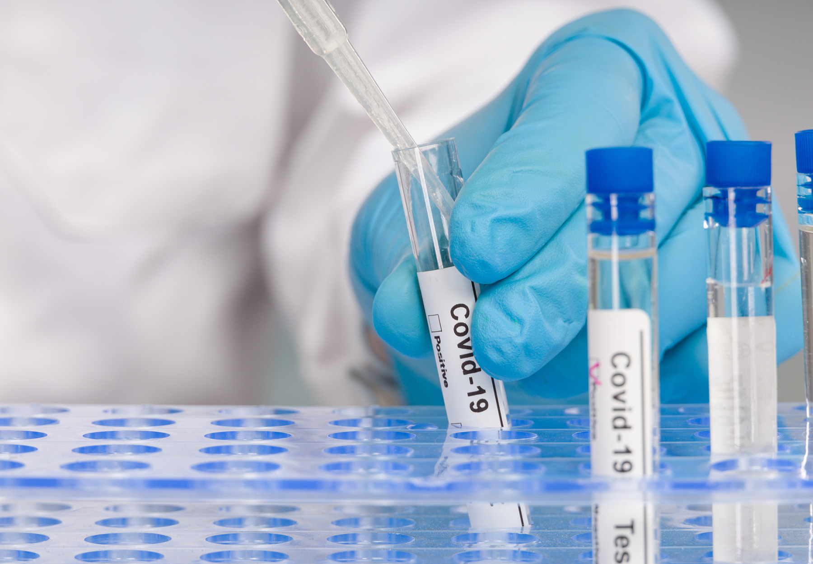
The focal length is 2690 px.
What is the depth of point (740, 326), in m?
0.536
